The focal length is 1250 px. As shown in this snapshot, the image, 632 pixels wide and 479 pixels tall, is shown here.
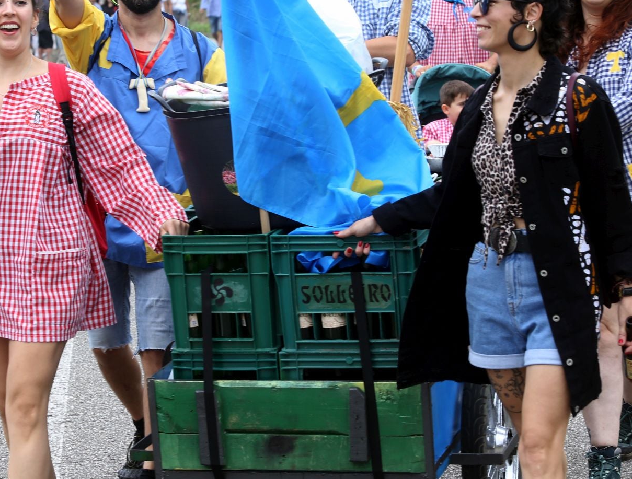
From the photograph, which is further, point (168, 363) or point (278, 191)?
point (168, 363)

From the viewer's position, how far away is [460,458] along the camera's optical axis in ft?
13.5

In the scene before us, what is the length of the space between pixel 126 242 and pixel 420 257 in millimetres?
1330

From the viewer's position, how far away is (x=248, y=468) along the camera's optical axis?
13.2 ft

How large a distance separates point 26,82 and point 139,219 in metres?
0.61

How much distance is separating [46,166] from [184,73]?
88 cm

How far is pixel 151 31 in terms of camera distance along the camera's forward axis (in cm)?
498

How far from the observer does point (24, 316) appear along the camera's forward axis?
419 cm

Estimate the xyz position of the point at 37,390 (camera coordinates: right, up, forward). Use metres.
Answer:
(-0.93, -0.51, 4.19)

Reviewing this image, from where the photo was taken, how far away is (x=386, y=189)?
4.08m

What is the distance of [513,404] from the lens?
3814 millimetres

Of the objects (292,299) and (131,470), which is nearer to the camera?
(292,299)

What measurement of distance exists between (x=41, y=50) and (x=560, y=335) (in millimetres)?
26159

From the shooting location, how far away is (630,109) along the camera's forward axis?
15.4 ft

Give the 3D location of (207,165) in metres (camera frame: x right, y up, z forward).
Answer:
(-0.36, 0.25, 4.14)

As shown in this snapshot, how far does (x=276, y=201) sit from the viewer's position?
13.0 feet

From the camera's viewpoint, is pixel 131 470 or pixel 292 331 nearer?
pixel 292 331

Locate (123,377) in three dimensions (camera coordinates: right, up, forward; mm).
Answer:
(-786, -561, 5107)

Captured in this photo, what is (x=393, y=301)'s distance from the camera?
12.8ft

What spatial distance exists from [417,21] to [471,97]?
1.85m

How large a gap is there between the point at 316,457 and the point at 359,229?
2.46 ft
